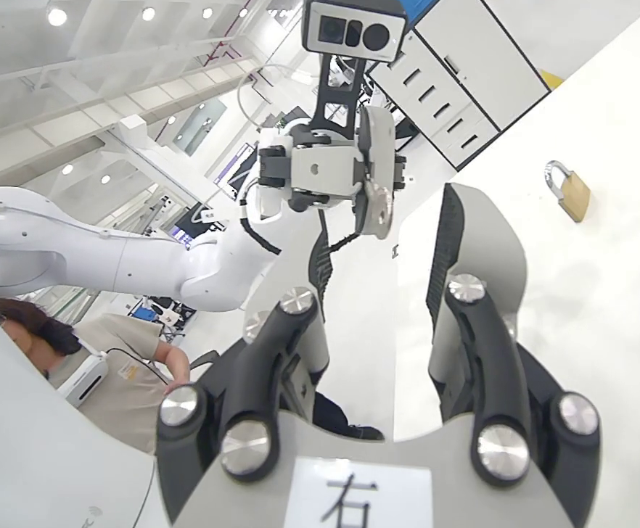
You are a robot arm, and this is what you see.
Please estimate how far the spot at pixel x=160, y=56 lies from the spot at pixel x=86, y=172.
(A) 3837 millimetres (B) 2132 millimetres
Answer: (B)
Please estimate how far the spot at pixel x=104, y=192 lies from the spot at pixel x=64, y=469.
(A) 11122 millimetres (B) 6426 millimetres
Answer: (B)
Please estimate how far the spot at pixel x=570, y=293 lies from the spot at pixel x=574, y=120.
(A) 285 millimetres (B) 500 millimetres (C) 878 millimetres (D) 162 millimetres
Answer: (A)
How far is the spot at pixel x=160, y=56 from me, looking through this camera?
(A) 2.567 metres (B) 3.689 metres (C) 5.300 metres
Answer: (C)
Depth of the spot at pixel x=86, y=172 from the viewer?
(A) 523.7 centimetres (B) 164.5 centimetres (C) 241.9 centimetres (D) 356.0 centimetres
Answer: (A)
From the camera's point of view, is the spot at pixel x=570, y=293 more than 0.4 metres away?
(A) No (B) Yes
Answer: (A)
